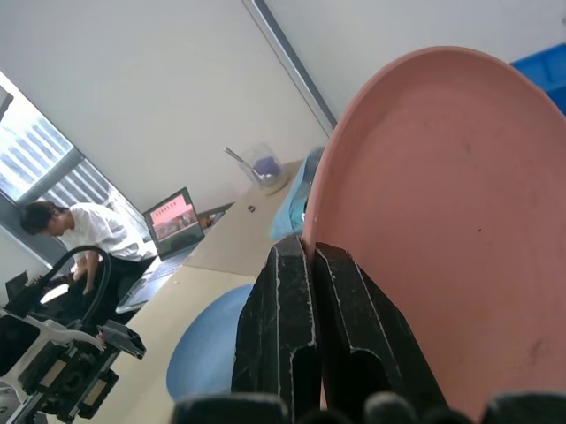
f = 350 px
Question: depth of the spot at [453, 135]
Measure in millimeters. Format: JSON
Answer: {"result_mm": 152}

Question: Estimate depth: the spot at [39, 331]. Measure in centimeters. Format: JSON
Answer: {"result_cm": 27.0}

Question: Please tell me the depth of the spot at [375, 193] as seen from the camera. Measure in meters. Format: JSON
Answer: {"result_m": 0.131}

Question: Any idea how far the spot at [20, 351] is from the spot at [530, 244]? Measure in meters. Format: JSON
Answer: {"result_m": 0.336}

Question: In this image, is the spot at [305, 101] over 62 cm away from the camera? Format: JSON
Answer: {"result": true}

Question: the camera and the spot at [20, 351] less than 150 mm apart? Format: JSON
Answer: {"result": false}

